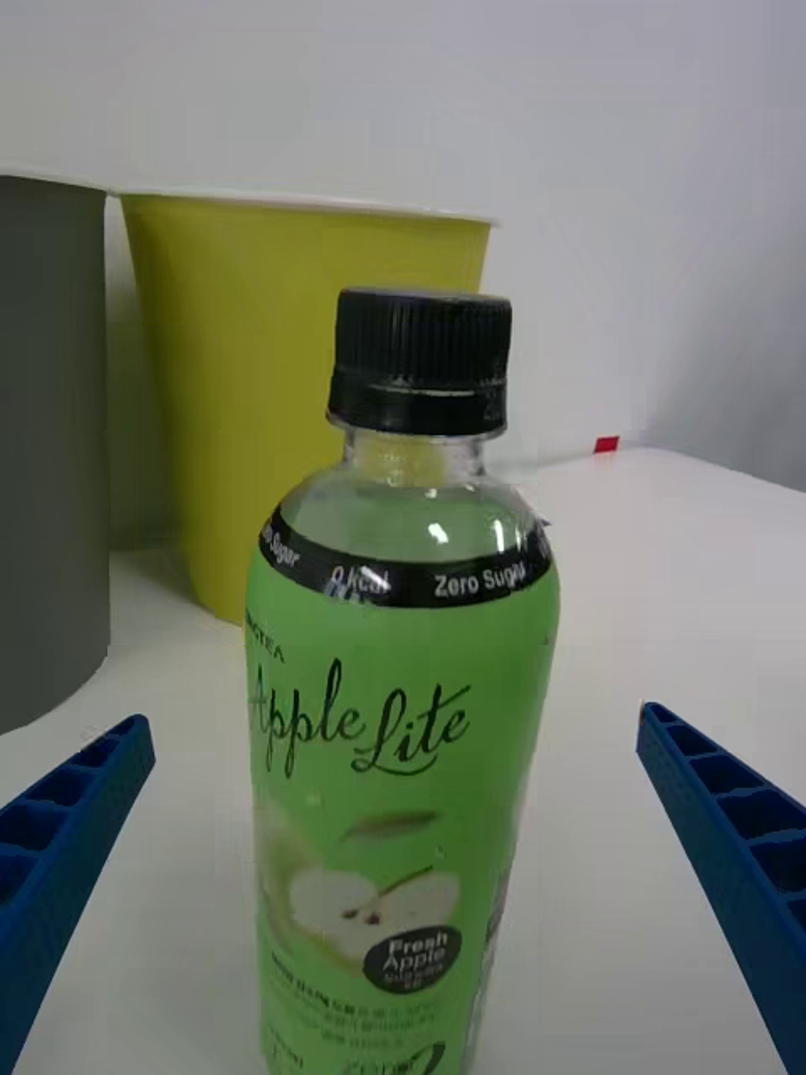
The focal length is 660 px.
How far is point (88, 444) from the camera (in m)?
0.29
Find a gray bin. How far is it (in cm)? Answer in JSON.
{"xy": [54, 482], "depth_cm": 27.4}
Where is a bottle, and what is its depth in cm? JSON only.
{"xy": [402, 635], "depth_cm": 10.5}
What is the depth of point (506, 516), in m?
0.12
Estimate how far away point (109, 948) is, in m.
0.21
